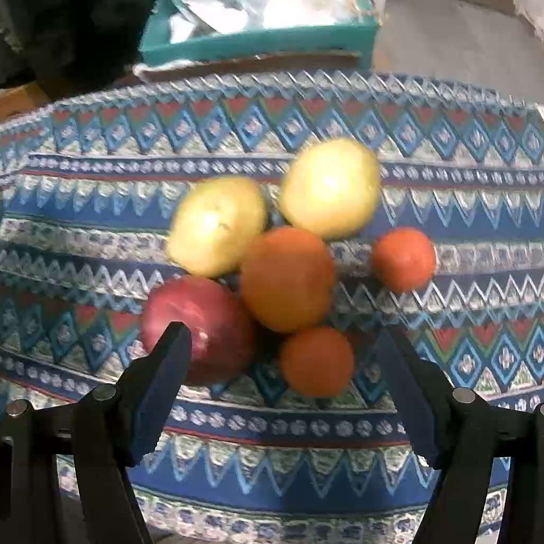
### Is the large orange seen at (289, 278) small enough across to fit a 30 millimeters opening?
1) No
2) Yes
1

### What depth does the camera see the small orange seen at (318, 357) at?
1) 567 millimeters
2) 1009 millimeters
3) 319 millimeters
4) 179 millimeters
4

